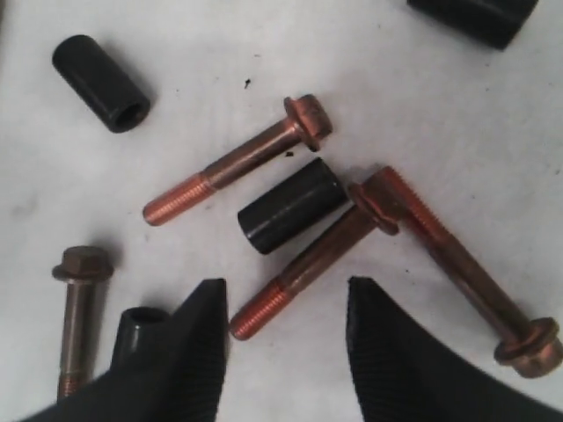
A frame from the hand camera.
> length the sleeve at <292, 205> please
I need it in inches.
At its longest, the sleeve at <292, 205> measures roughly 1.4 inches.
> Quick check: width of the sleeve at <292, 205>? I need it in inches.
The sleeve at <292, 205> is roughly 0.7 inches across.
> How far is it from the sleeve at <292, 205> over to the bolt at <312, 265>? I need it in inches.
The segment joining the sleeve at <292, 205> and the bolt at <312, 265> has a length of 0.8 inches.
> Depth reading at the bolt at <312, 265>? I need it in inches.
The scene depth at the bolt at <312, 265> is 5.6 inches.
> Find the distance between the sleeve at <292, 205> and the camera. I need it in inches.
The distance between the camera and the sleeve at <292, 205> comes out to 5.6 inches.
